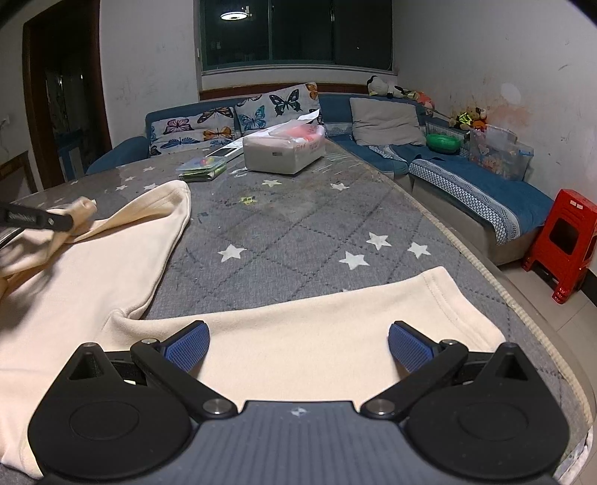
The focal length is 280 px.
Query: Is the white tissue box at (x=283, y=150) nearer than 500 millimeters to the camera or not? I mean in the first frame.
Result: yes
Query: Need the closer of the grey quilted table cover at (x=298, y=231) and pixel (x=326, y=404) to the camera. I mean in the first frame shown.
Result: pixel (x=326, y=404)
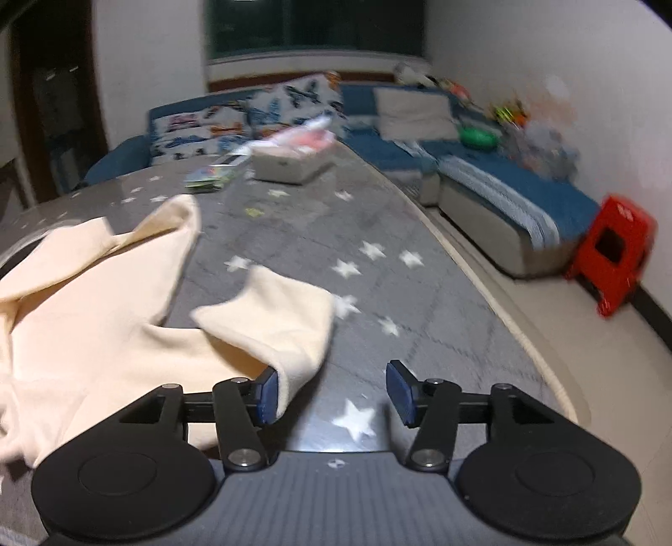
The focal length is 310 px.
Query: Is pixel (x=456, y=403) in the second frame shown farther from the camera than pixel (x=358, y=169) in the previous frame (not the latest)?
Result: no
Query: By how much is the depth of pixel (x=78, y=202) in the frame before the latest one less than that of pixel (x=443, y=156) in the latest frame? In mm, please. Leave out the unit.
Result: 1359
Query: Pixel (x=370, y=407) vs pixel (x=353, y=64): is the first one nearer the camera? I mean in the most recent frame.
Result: yes
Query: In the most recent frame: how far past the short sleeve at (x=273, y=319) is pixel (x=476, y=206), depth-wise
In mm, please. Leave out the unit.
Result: 1163
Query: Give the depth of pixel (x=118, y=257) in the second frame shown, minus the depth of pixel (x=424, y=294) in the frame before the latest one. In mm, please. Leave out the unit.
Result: 107
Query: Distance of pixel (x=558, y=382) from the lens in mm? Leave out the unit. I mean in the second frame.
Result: 173
